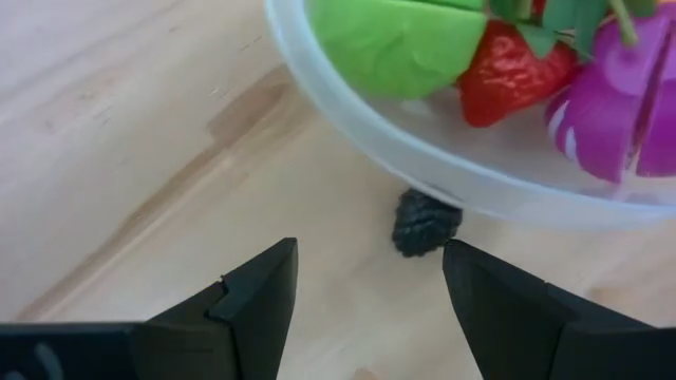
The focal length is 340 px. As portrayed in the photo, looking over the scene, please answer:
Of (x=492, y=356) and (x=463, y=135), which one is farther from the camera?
(x=463, y=135)

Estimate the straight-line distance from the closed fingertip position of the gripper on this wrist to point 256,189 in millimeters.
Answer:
46

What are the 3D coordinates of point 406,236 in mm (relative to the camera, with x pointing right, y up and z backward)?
(24, -16, -126)

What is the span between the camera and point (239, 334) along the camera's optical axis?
0.200 ft

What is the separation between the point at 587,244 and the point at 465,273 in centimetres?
10.2

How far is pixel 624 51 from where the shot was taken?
0.321ft

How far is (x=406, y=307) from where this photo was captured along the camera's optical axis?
13.6cm

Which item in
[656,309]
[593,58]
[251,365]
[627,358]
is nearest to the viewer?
[627,358]

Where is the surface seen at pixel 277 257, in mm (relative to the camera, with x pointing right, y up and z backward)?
(-17, -16, -90)

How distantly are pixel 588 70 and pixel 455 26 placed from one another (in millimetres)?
51

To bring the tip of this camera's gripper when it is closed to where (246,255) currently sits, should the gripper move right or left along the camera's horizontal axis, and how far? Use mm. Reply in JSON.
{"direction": "left", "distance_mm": 43}

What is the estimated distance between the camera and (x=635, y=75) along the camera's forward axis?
9.7cm

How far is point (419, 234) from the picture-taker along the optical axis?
124 millimetres

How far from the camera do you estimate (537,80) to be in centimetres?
10.8

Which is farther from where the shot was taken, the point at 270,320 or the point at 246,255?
the point at 246,255

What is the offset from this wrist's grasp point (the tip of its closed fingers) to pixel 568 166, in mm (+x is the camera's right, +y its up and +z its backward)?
(84, 31, -30)

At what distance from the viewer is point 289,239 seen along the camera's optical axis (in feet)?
0.347

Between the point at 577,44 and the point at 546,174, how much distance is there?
0.169 feet

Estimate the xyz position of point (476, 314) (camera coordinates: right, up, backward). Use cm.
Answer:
(3.4, -3.0, -8.6)

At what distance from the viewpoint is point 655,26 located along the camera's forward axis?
9.4cm

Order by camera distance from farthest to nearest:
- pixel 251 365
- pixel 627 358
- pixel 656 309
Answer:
pixel 656 309, pixel 251 365, pixel 627 358

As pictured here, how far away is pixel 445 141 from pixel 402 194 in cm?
2.5

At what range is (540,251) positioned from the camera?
0.149 m

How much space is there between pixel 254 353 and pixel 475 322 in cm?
5.5

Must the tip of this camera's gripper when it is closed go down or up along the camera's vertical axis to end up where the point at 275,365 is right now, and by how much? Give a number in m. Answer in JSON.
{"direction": "down", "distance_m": 0.023}

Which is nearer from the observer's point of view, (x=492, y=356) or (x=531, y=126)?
(x=492, y=356)
